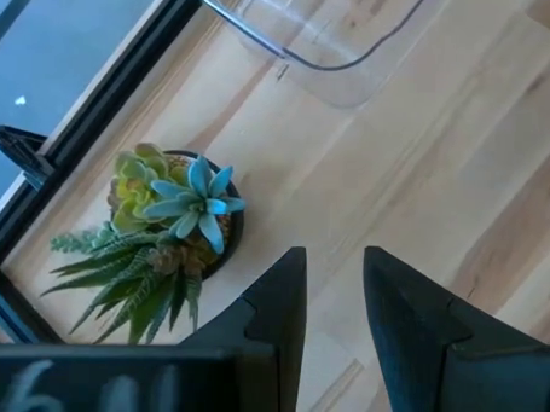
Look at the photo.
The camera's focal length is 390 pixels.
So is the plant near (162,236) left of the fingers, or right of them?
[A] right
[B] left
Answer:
B
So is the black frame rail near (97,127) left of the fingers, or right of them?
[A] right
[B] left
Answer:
B
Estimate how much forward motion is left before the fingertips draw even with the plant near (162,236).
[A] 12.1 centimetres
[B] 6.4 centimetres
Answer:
A
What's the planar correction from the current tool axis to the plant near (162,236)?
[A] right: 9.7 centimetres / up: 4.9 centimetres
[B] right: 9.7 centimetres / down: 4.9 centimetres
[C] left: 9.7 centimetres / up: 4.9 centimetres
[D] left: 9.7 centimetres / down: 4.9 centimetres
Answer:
D
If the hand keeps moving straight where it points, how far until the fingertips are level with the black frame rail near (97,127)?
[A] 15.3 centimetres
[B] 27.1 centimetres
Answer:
B
